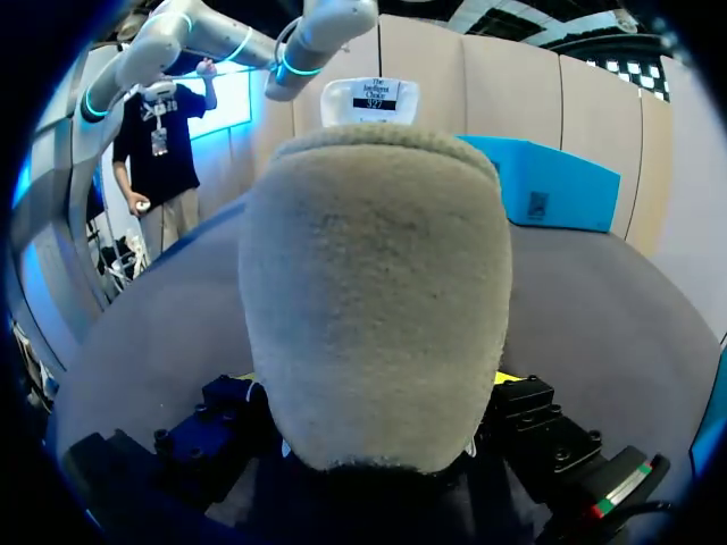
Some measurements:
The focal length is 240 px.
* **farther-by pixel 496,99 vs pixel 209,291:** 102.5 cm
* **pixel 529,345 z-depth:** 14.3 cm
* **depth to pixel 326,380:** 4.7 cm
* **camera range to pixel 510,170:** 32.9 cm
